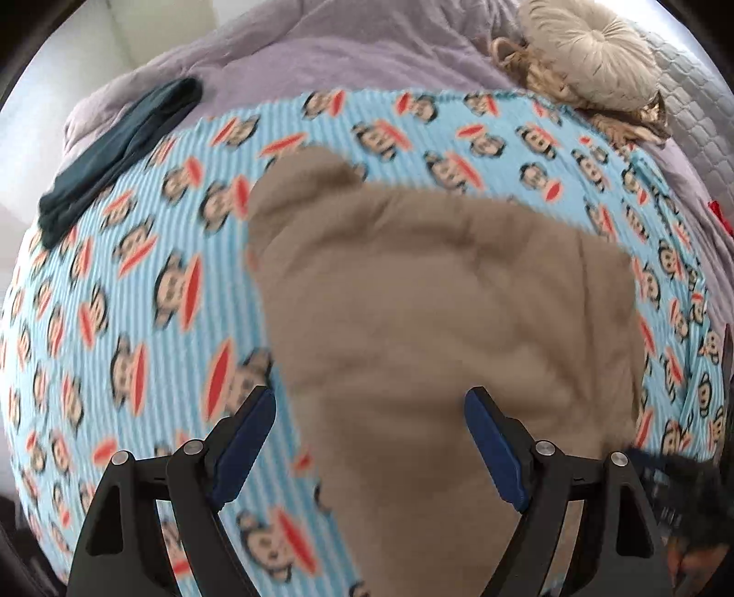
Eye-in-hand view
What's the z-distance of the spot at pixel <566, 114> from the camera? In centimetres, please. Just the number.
37.8
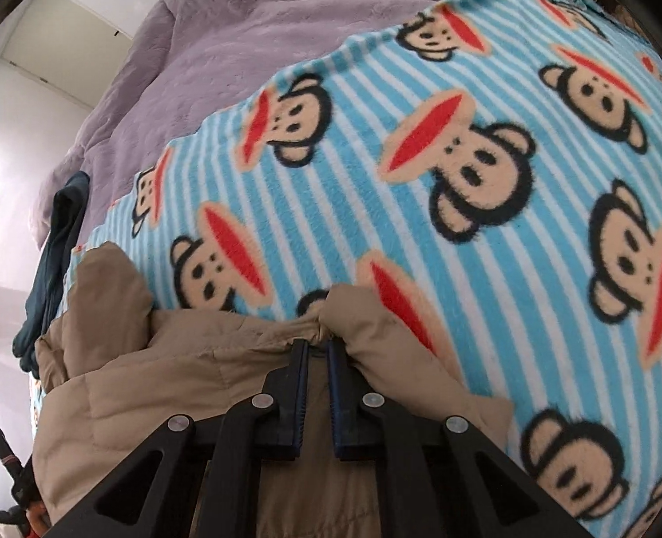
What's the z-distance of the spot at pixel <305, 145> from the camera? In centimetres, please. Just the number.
16.0
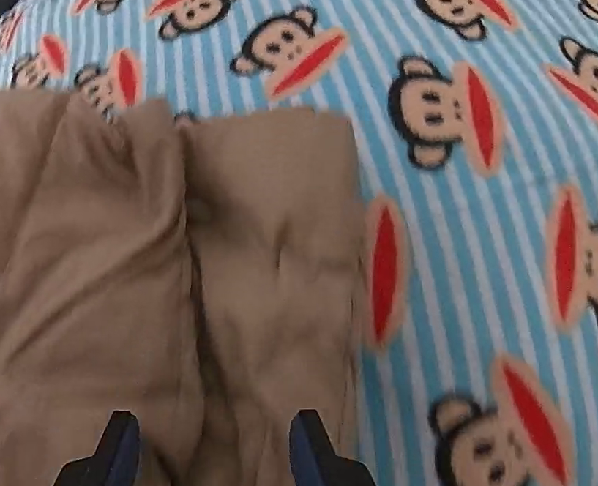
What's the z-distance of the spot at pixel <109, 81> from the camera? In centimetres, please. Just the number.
29.1
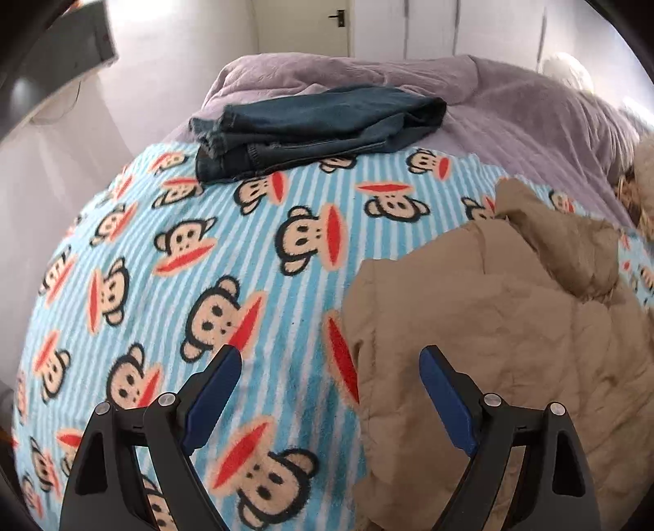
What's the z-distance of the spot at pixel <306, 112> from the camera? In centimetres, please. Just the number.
33.8
